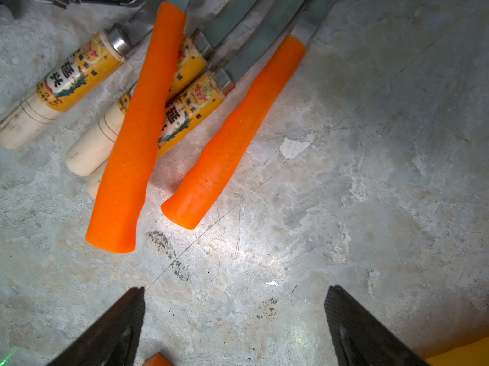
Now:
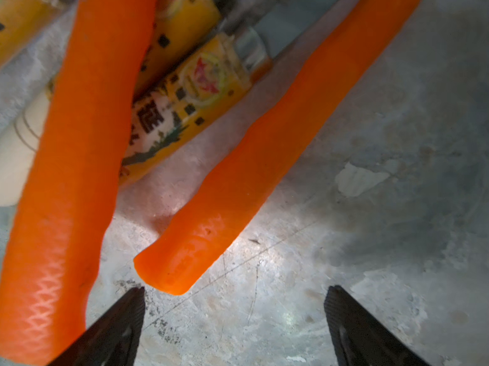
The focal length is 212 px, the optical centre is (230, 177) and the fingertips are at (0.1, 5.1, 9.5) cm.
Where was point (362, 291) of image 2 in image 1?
[307, 223]
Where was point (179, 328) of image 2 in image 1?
[189, 267]
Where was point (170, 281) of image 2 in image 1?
[184, 217]
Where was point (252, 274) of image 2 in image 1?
[236, 218]
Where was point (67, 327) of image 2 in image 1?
[127, 238]
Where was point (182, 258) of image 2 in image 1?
[191, 199]
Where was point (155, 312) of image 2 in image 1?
[172, 255]
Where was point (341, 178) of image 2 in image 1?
[283, 147]
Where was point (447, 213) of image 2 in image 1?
[347, 164]
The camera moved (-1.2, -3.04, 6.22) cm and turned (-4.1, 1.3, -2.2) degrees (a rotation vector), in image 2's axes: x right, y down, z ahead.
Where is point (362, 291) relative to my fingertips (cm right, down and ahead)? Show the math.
Same point in image 1: (307, 223)
Lens distortion: small
Corrected for the turn = (307, 223) rotated by (4.1, -1.3, 2.2) degrees = (299, 210)
Disparity in y = 210 - 291 = -81 px
Pixels from centre = 210 - 177 = 33 px
Depth = (focal length * move down - pixels from centre * move ahead) / disparity = (212 * (-3.04) - 33 * 6.22) / (-81) = (-644.48 - 205.26) / (-81) = -849.74 / (-81) = 10.5 cm
Right of the camera ~ 6.5 cm
Down from the camera ~ 5.3 cm
From the fingertips = (right, down, depth) - fingertips = (6.5, 5.3, 10.5) - (0.1, 5.1, 9.5) = (6.4, 0.2, 1.0) cm
Between the fingers? no
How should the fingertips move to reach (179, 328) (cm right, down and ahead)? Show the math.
Same point in image 1: (189, 267)
Lens distortion: small
Corrected for the turn = (189, 267) rotated by (4.1, -1.3, 2.2) degrees = (182, 248)
Disparity in y = 248 - 328 = -80 px
Pixels from centre = 248 - 177 = 71 px
Depth = (focal length * move down - pixels from centre * move ahead) / disparity = (212 * (-3.04) - 71 * 6.22) / (-80) = (-644.48 - 441.62) / (-80) = -1086.1 / (-80) = 13.6 cm
Right of the camera ~ -3.3 cm
Down from the camera ~ 9.1 cm
From the fingertips = (right, down, depth) - fingertips = (-3.3, 9.1, 13.6) - (0.1, 5.1, 9.5) = (-3.4, 4.0, 4.1) cm
Between the fingers? no
